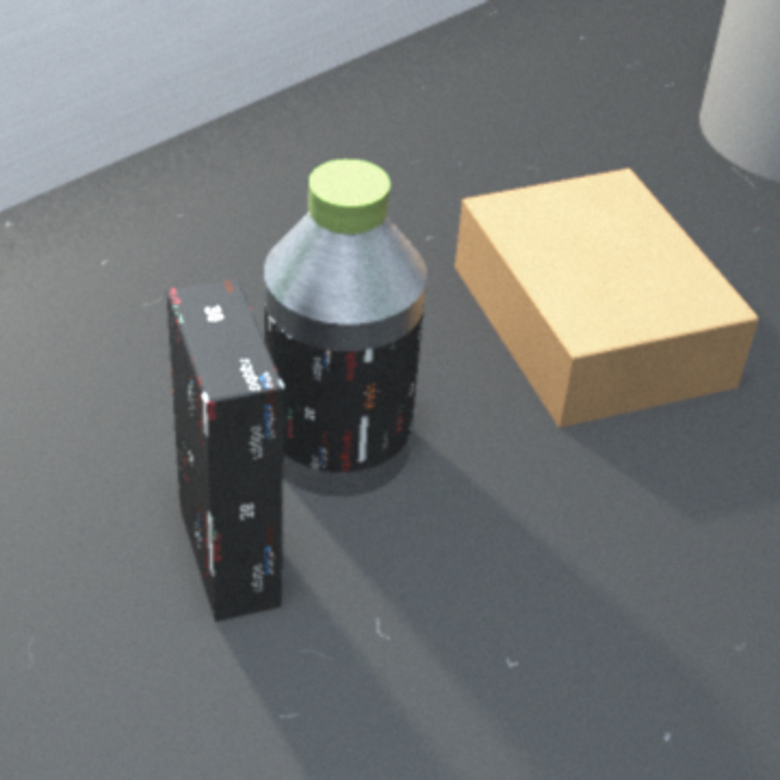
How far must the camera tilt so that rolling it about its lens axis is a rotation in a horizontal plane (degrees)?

roughly 47°

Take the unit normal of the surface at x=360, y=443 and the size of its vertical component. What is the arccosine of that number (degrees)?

roughly 90°

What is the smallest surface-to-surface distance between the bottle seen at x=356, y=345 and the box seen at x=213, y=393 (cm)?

roughly 2.1 cm

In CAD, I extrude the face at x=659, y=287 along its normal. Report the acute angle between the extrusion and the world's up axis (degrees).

roughly 0°

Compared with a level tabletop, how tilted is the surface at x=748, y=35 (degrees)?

roughly 90°

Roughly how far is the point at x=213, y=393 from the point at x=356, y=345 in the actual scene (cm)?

roughly 8.9 cm

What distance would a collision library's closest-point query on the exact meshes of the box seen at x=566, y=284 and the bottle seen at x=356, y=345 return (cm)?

roughly 6.5 cm

